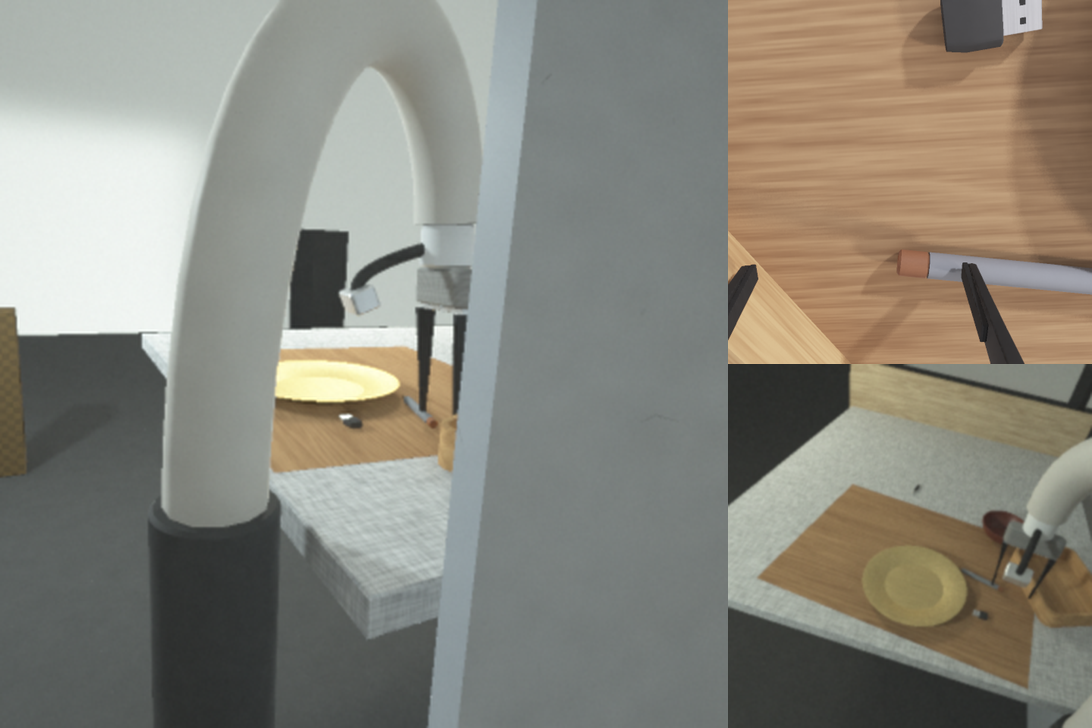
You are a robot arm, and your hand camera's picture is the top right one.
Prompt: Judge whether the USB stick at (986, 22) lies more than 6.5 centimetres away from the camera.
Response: Yep.

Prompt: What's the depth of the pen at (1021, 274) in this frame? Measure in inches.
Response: Somewhere near 5.9 inches.

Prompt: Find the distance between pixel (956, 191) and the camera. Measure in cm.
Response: Looks like 14.6 centimetres.

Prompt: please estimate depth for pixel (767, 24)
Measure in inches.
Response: Roughly 4.8 inches from the viewpoint.

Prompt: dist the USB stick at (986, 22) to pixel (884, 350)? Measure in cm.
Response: Around 14.7 centimetres.

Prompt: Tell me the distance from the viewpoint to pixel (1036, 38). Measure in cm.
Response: 12.4 centimetres, roughly.

